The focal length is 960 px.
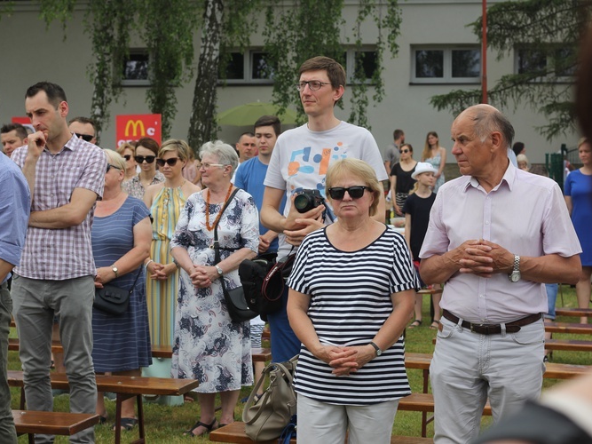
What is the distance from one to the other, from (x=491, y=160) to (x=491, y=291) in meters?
0.63

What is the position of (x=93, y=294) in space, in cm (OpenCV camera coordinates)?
(-128, 46, 608)

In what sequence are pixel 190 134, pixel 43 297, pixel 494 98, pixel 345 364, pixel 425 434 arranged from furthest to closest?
pixel 494 98
pixel 190 134
pixel 425 434
pixel 43 297
pixel 345 364

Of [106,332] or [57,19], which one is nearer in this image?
[106,332]

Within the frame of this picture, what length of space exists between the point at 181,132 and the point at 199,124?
8.92m

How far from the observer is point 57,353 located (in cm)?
846

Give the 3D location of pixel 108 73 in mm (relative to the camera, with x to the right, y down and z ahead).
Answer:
(-4624, -3671, 23651)

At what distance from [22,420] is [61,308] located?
0.70m

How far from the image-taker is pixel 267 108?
26.1 m

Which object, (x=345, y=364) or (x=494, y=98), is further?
(x=494, y=98)

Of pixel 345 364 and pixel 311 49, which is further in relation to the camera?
pixel 311 49

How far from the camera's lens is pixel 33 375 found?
6055mm

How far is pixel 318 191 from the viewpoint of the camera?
5.29m

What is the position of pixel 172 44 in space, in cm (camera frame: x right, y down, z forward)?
(-297, -427, 2311)

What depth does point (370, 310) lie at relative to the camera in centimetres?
475

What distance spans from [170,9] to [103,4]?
1697mm

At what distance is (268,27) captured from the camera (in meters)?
26.0

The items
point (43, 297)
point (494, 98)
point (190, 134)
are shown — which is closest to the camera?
point (43, 297)

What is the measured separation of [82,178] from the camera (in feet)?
19.4

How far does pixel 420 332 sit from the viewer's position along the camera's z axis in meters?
11.7

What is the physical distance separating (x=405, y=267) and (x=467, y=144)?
688 mm

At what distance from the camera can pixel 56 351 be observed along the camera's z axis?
8273 mm

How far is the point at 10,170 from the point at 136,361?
2.99 metres
